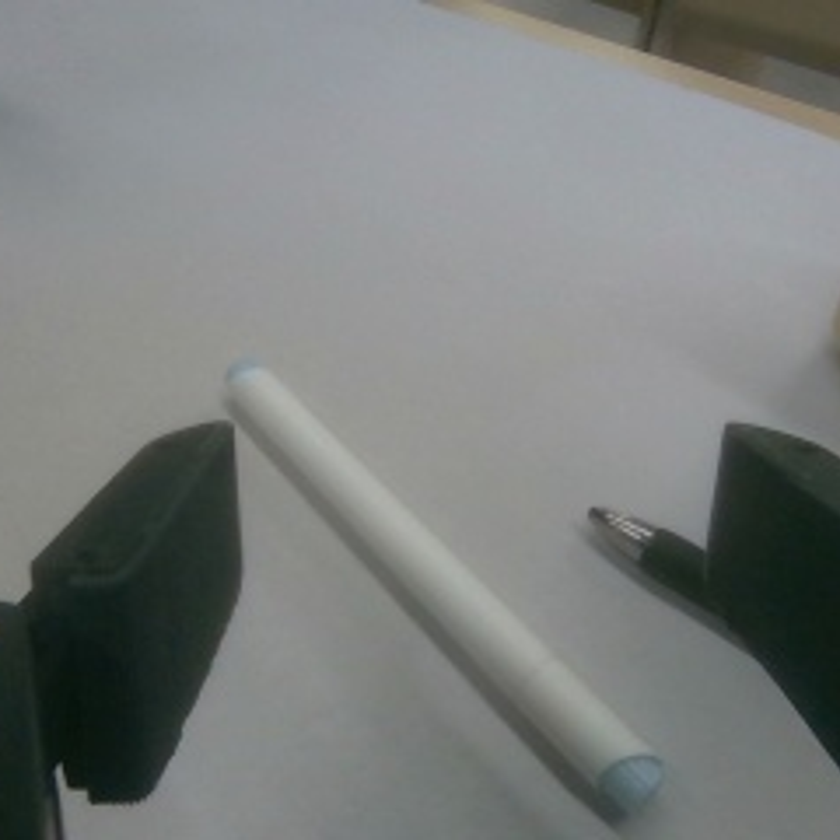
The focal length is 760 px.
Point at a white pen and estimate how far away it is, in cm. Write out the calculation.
Position in the image: (421, 579)
Opposite edges: (420, 603), (460, 563)
Apparent span = √((460 - 420)² + (603 - 563)²) = 57 px
Actual span ≈ 1.2 cm
Distance from the camera = focal length × actual span / apparent span = 760 × 1.2 / 57 = 16.0 cm
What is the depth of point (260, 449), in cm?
20.7
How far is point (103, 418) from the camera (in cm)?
21.6
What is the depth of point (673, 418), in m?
0.218
